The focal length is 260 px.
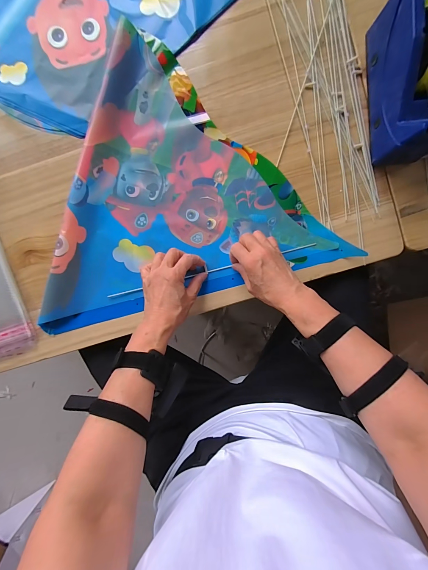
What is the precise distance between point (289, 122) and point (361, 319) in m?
0.34

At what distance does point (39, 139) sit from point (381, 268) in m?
1.02

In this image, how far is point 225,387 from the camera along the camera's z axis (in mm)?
470

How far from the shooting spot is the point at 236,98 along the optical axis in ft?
1.39

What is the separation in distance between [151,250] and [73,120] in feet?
0.80

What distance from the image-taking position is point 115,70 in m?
0.41

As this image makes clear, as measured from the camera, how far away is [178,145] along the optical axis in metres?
0.43

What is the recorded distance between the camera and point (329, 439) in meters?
0.35

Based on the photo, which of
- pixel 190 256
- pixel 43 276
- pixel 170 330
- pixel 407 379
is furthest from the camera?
pixel 43 276

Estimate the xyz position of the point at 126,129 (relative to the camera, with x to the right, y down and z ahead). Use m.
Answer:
(-0.143, -0.253, 0.424)

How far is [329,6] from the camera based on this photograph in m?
0.40

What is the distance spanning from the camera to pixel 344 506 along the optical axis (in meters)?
0.23

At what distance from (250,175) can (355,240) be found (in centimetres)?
20.4

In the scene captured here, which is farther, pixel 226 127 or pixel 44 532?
pixel 226 127

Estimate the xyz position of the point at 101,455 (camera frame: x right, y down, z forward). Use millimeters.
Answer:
(-109, 165, 251)

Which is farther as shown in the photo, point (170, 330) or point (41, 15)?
point (41, 15)

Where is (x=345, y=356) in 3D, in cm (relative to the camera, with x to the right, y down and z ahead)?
(15.2, 8.3, 30.2)

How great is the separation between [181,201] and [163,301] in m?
0.18

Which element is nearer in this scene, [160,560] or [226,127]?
[160,560]

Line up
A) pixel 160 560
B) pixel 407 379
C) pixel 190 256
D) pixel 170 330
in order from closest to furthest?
1. pixel 160 560
2. pixel 407 379
3. pixel 170 330
4. pixel 190 256

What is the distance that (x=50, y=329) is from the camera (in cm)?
45.9

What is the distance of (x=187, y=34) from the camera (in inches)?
16.20

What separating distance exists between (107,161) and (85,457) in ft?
1.34
